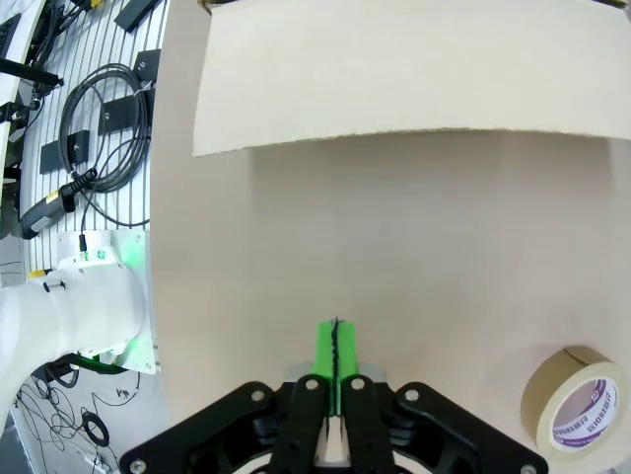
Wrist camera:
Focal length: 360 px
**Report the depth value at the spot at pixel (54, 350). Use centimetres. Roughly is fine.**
35 centimetres

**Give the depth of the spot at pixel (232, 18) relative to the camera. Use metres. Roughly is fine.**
0.21 metres

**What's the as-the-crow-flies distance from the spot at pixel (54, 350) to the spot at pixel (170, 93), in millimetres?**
345 millimetres

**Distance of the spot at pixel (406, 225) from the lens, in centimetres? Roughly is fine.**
30 centimetres

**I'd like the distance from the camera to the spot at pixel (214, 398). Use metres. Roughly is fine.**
0.34 metres

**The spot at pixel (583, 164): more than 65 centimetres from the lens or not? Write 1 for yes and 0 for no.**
0

